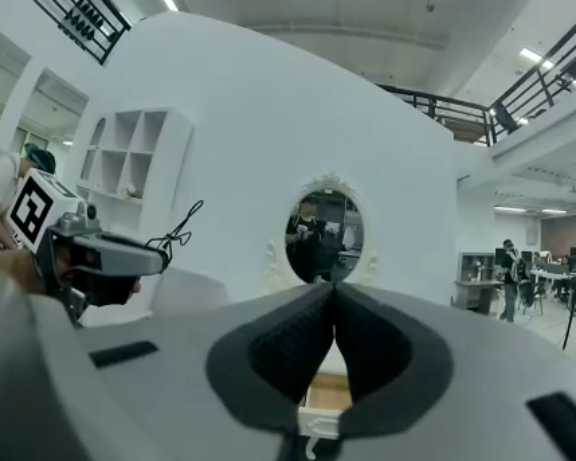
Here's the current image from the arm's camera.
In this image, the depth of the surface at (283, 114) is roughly 1.201 meters.
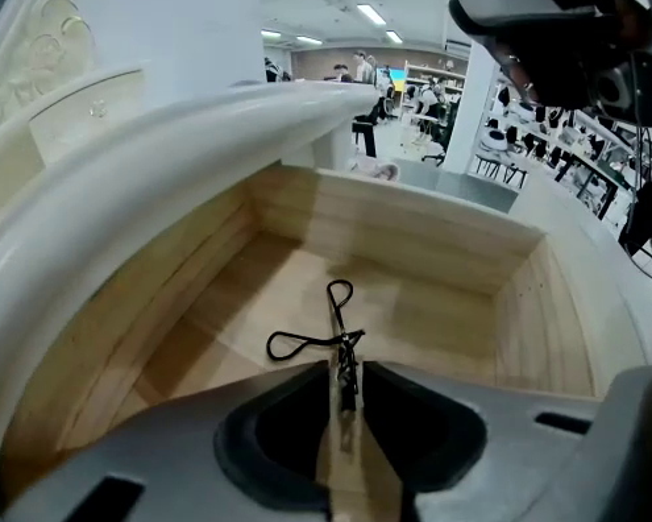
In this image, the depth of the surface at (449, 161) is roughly 1.992 meters.
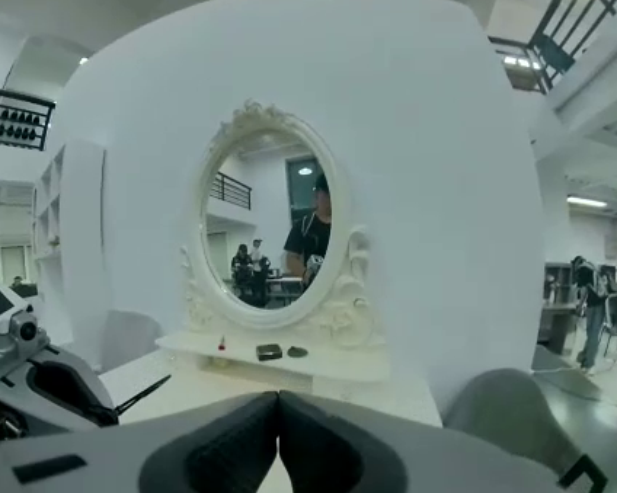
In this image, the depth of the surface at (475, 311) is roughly 0.496 meters.
